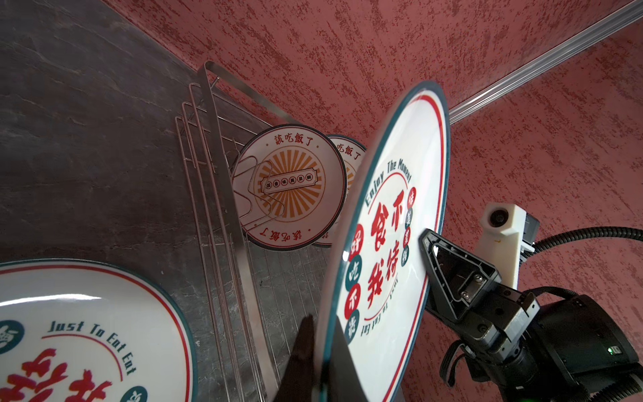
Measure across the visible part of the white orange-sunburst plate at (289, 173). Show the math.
Real size ≈ 17.8 cm
Edge pixels: (278, 126), (302, 246)
Size in the image = √((302 − 278)² + (246 − 126)²) = 122 px
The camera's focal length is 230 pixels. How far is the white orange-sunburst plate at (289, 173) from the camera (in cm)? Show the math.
Depth = focal length × real size / size in the image = 230 × 17.8 / 122 = 33.6 cm
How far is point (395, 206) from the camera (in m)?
0.15
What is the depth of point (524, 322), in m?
0.19
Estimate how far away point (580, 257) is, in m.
0.54
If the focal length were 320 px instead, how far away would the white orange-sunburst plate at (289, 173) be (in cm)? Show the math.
Depth = focal length × real size / size in the image = 320 × 17.8 / 122 = 46.7 cm
